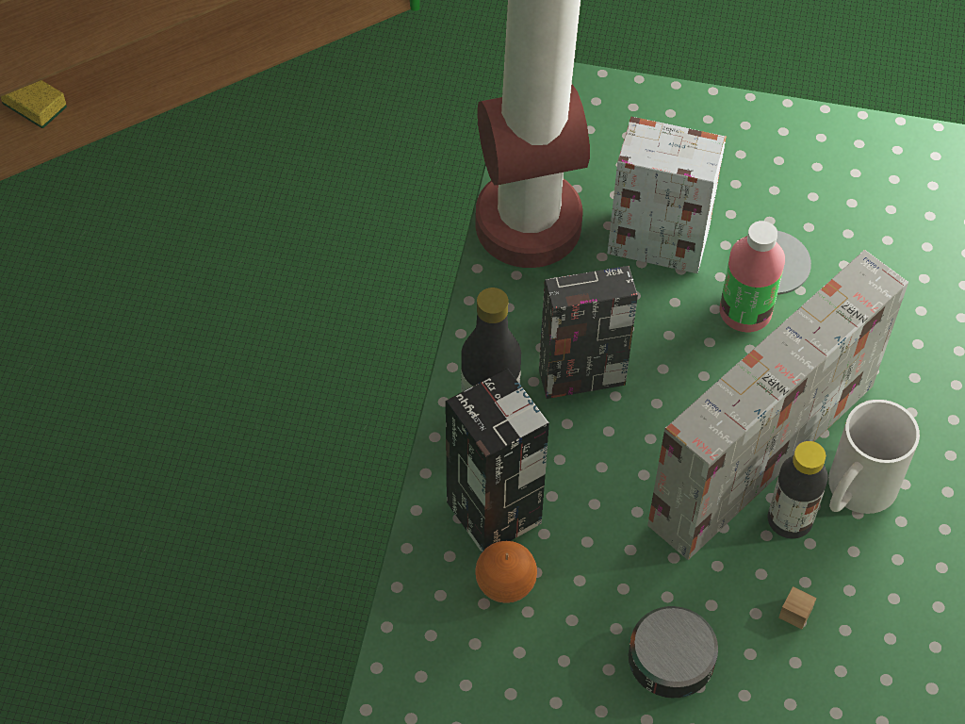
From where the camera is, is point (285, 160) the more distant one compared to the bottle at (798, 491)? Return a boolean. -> true
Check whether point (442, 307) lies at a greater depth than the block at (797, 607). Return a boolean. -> true
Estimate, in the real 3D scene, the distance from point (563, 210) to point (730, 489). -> They're about 0.41 metres apart.
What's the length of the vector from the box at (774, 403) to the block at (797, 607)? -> approx 0.22 metres
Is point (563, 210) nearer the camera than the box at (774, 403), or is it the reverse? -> Going with the box at (774, 403).
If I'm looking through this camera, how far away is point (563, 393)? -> I'd say 2.02 metres.
